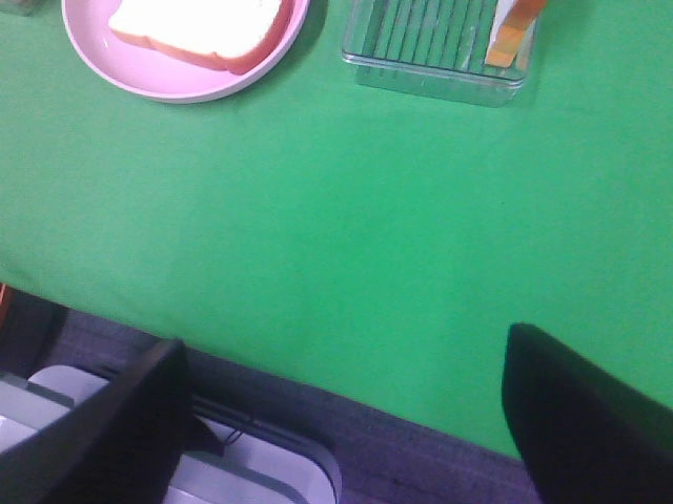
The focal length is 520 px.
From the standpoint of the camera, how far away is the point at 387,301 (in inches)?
14.98

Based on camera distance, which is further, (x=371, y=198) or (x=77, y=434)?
(x=371, y=198)

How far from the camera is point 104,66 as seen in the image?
0.421 meters

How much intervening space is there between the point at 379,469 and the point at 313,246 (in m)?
0.705

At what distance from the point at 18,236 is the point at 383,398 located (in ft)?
1.020

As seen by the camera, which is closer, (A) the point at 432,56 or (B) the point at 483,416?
(B) the point at 483,416

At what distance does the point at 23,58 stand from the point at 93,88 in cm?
7.3

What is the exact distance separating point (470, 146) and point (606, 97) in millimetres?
107

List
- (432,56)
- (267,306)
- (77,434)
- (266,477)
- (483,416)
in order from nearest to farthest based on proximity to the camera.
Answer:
1. (77,434)
2. (483,416)
3. (267,306)
4. (432,56)
5. (266,477)

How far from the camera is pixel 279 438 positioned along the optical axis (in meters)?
0.927

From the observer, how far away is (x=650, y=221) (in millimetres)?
375

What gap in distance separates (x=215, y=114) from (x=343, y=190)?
0.124 metres

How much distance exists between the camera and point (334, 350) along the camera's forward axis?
1.236 feet

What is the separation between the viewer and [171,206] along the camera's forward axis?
1.359 feet

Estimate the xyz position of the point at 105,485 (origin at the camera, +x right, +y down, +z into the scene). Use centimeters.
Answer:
(-3.4, 3.8, 8.0)

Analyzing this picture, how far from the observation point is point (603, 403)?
84 mm

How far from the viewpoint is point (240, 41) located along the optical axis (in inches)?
16.06

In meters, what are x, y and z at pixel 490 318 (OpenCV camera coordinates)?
(0.108, 0.060, 0.370)

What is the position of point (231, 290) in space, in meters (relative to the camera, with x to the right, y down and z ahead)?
(-0.078, 0.043, 0.395)

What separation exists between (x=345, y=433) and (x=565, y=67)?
0.766m

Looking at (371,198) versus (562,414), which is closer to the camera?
(562,414)

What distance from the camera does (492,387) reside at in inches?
14.17

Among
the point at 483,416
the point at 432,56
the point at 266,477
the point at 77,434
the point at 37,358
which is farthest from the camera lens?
the point at 37,358
